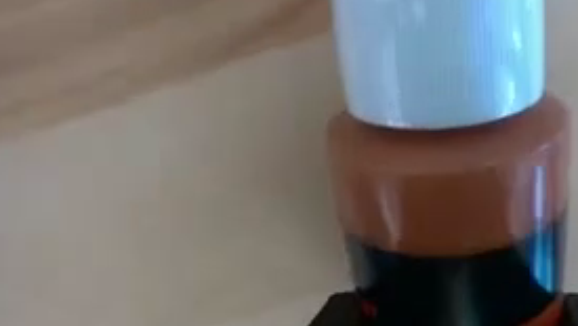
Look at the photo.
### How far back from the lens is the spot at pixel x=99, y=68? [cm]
Estimated at 10.6 centimeters.

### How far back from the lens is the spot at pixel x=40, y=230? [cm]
Estimated at 11.7 centimeters.

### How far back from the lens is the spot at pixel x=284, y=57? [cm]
Estimated at 10.6 centimeters.

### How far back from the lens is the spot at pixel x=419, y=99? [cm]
Estimated at 8.3 centimeters.

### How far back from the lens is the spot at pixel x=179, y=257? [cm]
Estimated at 11.9 centimeters.

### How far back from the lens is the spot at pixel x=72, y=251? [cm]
Estimated at 11.8 centimeters.

